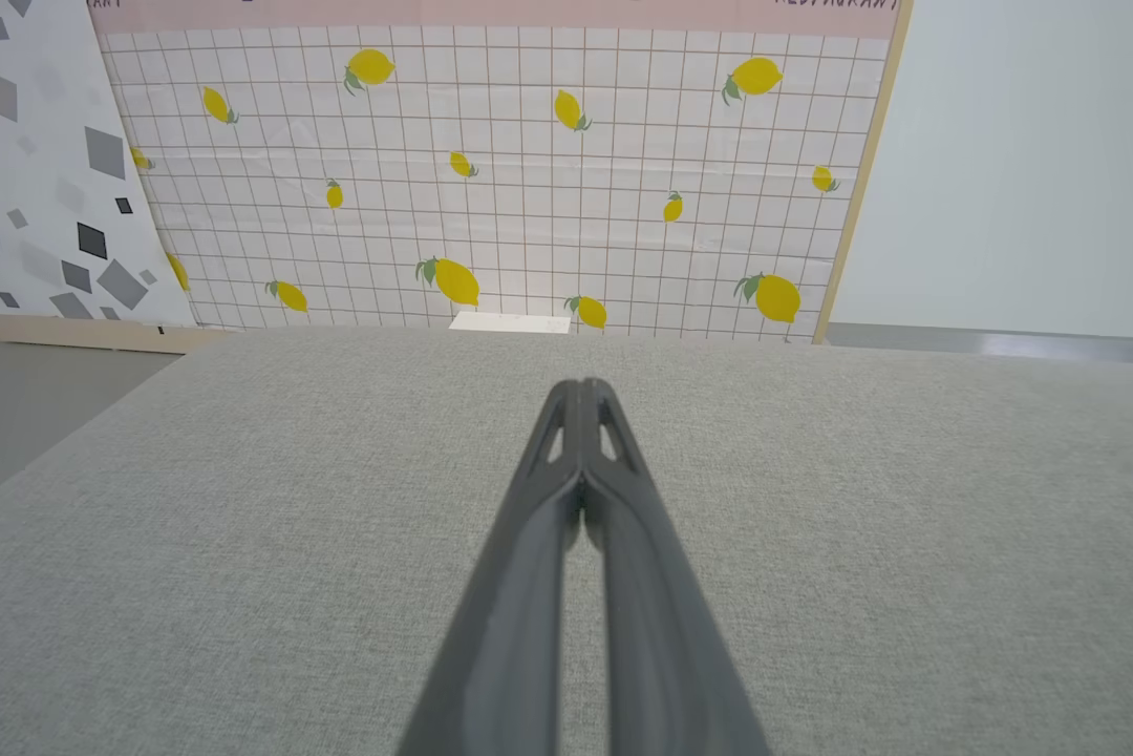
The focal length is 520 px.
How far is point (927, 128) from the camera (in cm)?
92.2
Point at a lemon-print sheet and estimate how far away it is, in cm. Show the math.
Location: (406, 174)
Edge pixels: (139, 171), (851, 189)
Size in the image = √((851 − 139)² + (189 − 171)²) = 712 px
Actual size ≈ 123.5 cm
Distance = focal length × actual size / size in the image = 520 × 123.5 / 712 = 90.2 cm
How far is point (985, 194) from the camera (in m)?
0.967
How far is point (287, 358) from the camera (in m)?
0.424
